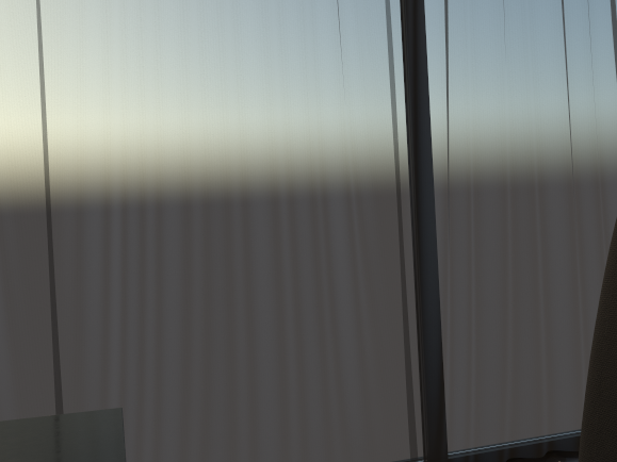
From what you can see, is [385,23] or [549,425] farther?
[549,425]

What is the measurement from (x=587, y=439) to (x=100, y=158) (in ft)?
7.41

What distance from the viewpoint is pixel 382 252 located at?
10.2ft

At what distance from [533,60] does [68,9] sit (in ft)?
5.25

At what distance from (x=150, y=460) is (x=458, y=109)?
1513 millimetres

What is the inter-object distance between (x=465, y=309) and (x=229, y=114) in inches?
40.8

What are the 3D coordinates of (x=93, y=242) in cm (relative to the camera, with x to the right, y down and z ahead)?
(-62, 3, 285)

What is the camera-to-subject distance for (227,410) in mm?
2958

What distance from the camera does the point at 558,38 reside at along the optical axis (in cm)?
327

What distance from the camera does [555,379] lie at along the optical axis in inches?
132

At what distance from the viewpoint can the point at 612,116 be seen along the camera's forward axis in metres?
3.37

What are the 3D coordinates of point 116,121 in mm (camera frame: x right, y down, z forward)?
(-564, -327, 2859)

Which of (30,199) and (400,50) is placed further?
(400,50)

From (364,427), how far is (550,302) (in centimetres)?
83

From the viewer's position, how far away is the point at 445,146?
123 inches

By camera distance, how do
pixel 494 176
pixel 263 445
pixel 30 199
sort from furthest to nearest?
pixel 494 176 > pixel 263 445 > pixel 30 199

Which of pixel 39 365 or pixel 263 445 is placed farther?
pixel 263 445

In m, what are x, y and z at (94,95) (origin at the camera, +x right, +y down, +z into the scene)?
(-0.62, -0.40, 2.83)

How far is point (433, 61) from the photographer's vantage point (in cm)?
314

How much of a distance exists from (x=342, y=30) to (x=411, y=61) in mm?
268

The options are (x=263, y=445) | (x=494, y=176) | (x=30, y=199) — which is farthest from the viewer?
(x=494, y=176)

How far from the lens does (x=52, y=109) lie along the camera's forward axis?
9.20ft

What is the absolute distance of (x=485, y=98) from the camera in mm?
3240
